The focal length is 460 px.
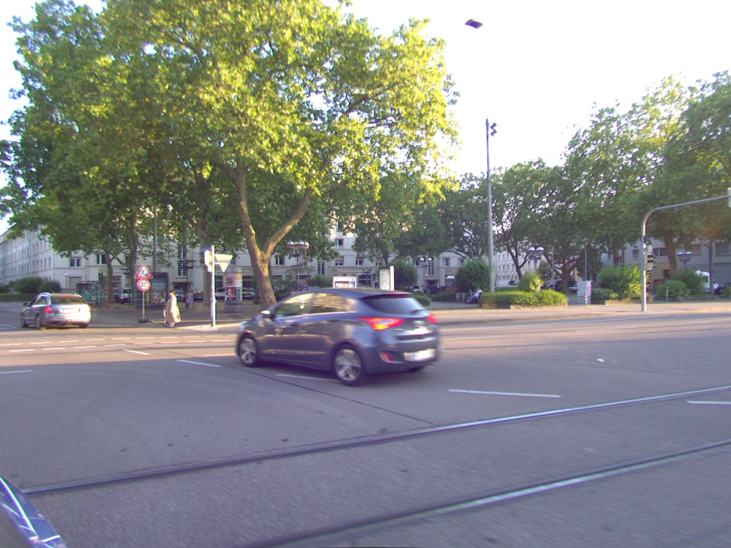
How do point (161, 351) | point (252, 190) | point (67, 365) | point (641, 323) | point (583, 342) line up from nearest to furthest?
1. point (67, 365)
2. point (161, 351)
3. point (583, 342)
4. point (641, 323)
5. point (252, 190)

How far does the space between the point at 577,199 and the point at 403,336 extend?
192ft

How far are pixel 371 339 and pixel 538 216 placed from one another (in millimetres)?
58298

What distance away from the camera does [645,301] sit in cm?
3146

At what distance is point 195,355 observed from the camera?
10699 mm

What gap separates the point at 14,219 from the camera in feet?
111

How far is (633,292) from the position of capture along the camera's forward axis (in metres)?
30.9

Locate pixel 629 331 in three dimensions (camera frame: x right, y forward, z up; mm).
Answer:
(9257, 15759, -1950)

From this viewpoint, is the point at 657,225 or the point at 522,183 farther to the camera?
the point at 522,183

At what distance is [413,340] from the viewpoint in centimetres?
592

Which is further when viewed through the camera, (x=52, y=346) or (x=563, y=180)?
(x=563, y=180)

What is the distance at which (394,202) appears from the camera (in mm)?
27681

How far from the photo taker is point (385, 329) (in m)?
6.27

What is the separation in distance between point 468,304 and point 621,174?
1156 inches

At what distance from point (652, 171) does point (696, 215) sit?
1943 centimetres

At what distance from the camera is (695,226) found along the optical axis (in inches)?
1426

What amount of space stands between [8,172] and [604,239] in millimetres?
54683

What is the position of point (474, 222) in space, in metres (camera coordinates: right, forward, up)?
(14.24, 58.66, 6.52)

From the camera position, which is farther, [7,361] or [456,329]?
[7,361]

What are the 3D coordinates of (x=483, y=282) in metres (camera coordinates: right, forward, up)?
(8.96, 34.26, -0.66)

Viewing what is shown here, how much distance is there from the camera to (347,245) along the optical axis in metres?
79.5

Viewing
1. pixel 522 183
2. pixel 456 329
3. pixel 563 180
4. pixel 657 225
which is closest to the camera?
pixel 456 329

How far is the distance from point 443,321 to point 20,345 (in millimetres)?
14055
